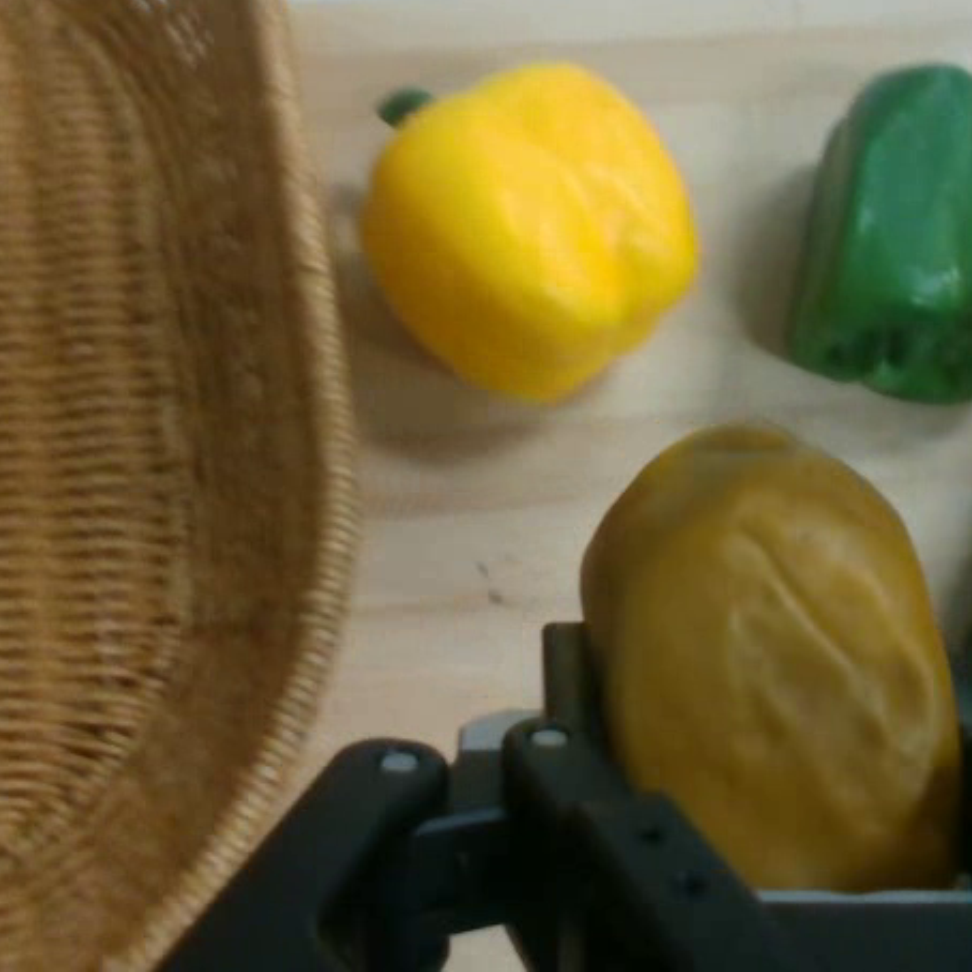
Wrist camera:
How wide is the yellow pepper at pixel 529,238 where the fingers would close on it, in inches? ~3.2 inches
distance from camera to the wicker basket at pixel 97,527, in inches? ~13.2 inches
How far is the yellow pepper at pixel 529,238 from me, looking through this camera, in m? ~0.304 meters
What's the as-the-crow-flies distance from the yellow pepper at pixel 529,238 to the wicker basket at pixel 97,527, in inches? ~5.3 inches
